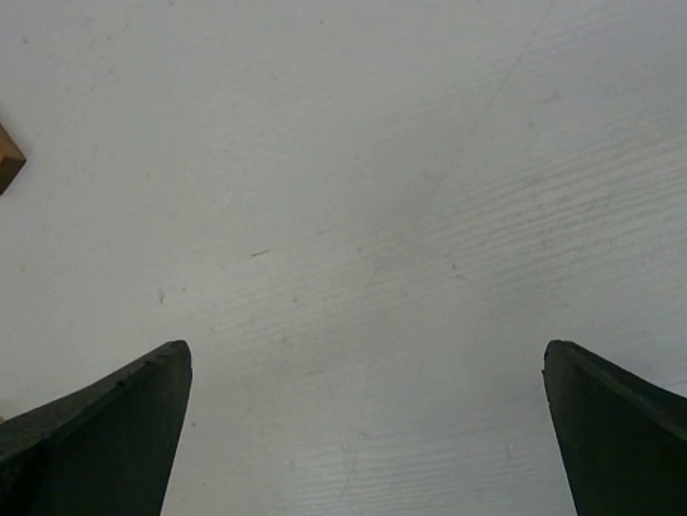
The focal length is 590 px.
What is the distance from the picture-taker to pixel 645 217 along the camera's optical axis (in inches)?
8.58

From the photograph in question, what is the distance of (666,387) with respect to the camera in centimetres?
21.1

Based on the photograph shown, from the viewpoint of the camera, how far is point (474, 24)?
0.25 metres

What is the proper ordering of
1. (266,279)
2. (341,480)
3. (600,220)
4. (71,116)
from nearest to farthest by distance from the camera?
(600,220) → (341,480) → (266,279) → (71,116)

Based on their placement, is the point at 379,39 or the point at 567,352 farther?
the point at 379,39

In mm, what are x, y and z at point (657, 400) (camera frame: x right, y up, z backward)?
(54, -25, -98)

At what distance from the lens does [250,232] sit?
289 millimetres

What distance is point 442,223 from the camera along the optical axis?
250mm

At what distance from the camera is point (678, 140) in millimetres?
215

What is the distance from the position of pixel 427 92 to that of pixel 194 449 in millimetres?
203

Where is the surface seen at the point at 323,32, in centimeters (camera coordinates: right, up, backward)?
(-0.9, 10.6, -28.0)

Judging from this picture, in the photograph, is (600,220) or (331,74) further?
(331,74)

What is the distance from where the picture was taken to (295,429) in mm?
273

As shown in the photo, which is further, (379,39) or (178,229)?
(178,229)

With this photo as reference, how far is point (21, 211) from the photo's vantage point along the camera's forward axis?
0.35 m

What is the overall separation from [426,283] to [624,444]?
0.15 m

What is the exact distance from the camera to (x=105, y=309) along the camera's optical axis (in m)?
0.32

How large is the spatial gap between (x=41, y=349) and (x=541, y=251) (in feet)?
0.91

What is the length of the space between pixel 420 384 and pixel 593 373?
0.457 feet

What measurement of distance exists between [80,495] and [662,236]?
20.6cm

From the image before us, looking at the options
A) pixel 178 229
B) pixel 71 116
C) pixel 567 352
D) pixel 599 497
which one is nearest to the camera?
pixel 599 497

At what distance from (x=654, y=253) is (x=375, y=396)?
12.8cm

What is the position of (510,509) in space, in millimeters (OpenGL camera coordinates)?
(67, -101, -231)
